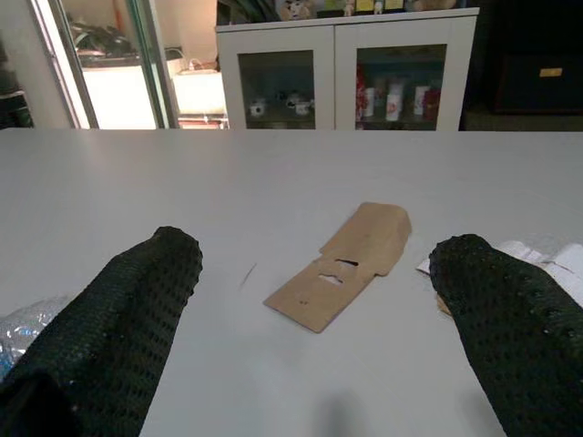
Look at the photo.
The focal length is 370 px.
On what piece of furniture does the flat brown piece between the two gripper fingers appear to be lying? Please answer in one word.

Table

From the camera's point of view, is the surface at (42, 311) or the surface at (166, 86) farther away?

the surface at (166, 86)

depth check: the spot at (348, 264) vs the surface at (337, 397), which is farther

the spot at (348, 264)

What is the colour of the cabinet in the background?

The cabinet in the background is white.

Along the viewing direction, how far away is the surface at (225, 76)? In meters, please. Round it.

1.06 m

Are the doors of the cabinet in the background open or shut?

The cabinet doors are shut.

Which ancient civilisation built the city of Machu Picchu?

Machu Picchu was built by the Inca civilisation.

